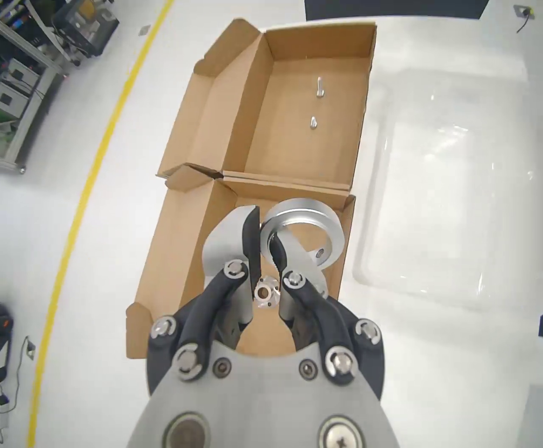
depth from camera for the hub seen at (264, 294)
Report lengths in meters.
0.344 meters
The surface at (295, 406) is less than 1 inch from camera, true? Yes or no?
No
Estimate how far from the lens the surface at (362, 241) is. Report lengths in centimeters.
32.5 centimeters
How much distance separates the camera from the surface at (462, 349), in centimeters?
26.3 centimeters
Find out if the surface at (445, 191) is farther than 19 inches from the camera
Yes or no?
No
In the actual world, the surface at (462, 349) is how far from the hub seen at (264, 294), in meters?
0.299 meters
